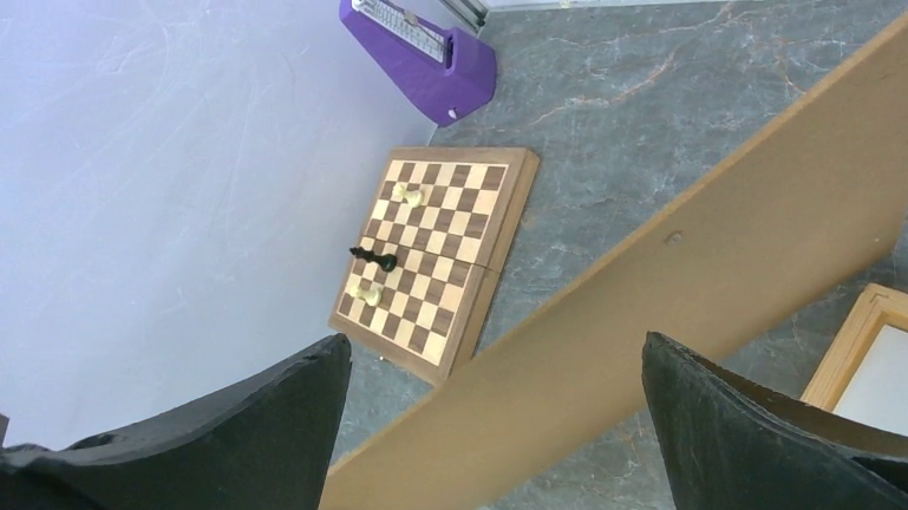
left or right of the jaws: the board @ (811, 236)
Right.

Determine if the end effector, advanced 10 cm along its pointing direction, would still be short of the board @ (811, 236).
No.

